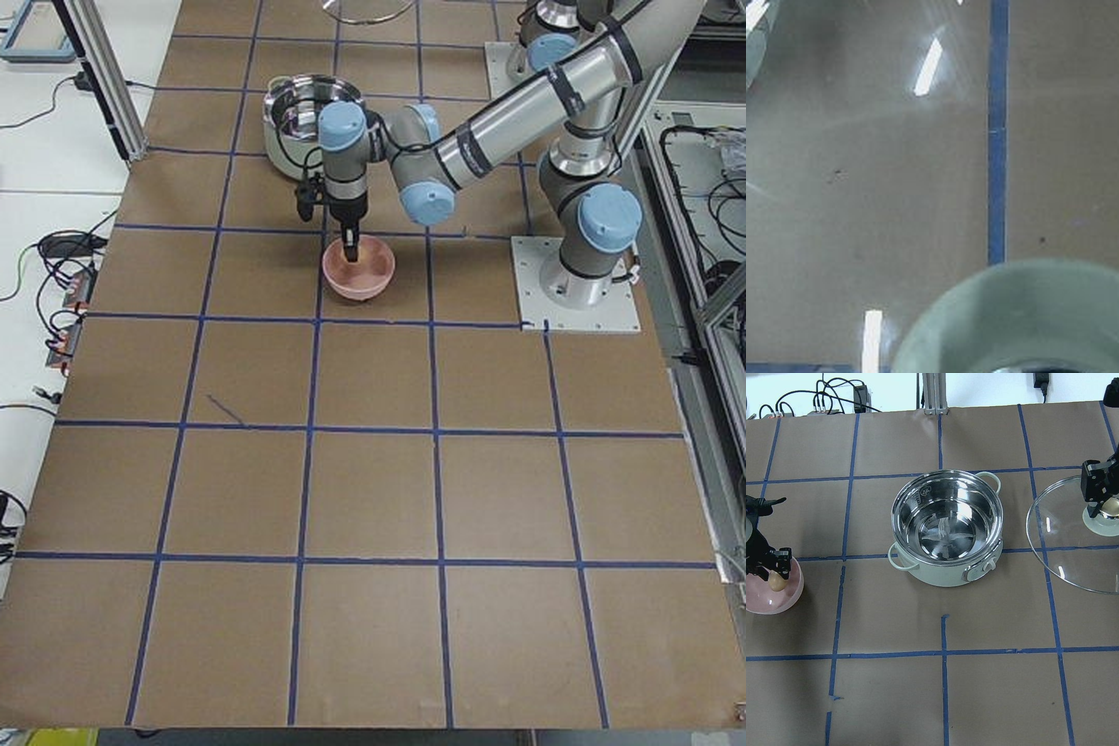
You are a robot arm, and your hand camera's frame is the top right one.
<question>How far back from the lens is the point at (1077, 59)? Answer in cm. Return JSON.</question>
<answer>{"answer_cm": 41.9}</answer>
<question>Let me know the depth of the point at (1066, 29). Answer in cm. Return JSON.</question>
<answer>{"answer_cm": 41.3}</answer>
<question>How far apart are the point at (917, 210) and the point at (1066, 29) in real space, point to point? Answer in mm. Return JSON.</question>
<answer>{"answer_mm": 130}</answer>
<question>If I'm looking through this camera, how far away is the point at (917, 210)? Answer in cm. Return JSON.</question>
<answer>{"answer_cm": 44.1}</answer>
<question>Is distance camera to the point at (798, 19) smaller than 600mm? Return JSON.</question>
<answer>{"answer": true}</answer>
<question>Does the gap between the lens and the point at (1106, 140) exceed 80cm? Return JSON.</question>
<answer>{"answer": false}</answer>
